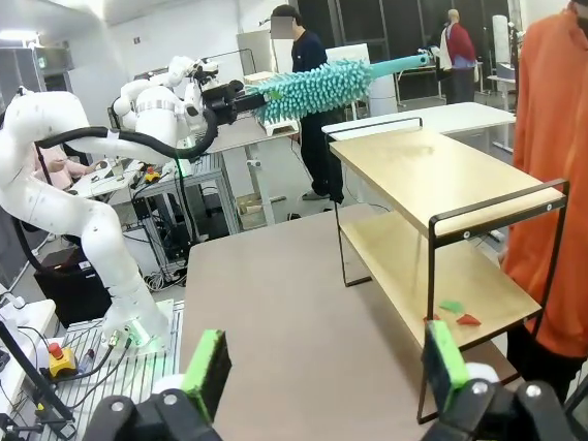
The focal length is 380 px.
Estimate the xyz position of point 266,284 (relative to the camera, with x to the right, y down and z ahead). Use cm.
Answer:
(-6.9, 15.8, 92.2)

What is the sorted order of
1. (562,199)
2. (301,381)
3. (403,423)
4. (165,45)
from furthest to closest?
1. (165,45)
2. (301,381)
3. (403,423)
4. (562,199)

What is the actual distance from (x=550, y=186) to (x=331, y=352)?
48.0cm

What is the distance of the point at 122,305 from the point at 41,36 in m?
4.617

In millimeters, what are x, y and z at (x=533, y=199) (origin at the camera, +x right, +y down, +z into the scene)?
(269, -24, 365)

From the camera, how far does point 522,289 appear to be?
511 mm

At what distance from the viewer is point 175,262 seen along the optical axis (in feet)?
8.422

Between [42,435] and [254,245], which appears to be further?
[254,245]

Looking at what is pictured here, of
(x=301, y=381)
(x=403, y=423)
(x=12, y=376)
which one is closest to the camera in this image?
(x=403, y=423)

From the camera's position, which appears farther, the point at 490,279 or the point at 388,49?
the point at 388,49

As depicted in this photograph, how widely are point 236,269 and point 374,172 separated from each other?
0.596 meters

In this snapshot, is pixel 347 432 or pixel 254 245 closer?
pixel 347 432

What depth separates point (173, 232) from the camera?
2667 mm

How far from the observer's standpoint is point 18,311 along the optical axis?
1.064 m

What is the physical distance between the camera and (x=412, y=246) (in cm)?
65.6

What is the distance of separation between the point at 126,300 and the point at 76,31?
4863mm

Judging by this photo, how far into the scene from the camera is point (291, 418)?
561mm

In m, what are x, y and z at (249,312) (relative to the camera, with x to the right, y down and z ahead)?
(-0.102, 0.210, 0.841)

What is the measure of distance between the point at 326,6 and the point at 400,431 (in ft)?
16.853

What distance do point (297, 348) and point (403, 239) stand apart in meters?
0.294

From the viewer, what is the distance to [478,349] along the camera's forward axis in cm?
58.0

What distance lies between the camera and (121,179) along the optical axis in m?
2.354

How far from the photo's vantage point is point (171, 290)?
229.8 cm
